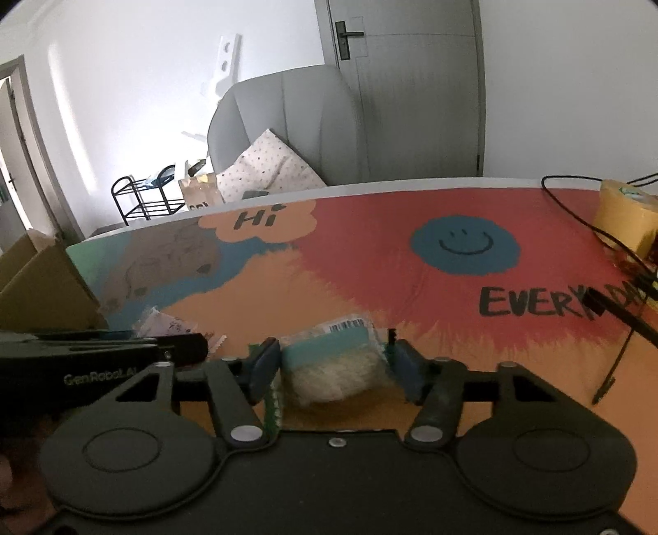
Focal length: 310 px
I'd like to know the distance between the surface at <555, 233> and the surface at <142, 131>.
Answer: Approximately 229.7 cm.
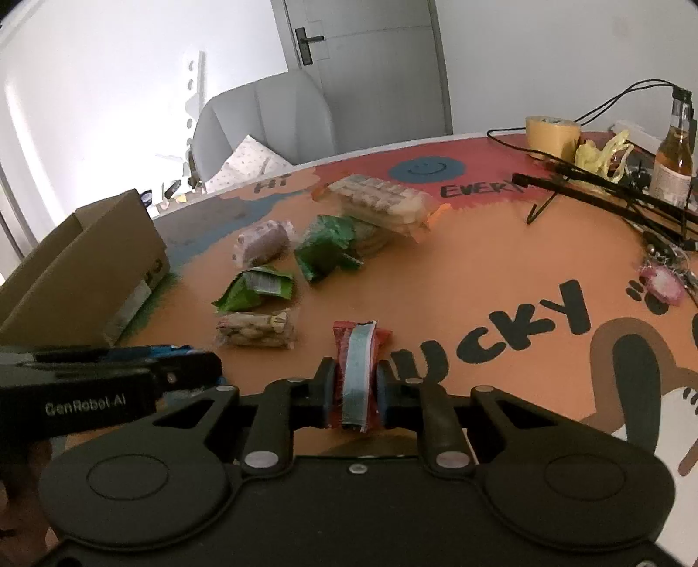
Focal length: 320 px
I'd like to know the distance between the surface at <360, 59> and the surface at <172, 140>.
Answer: Approximately 120.7 cm.
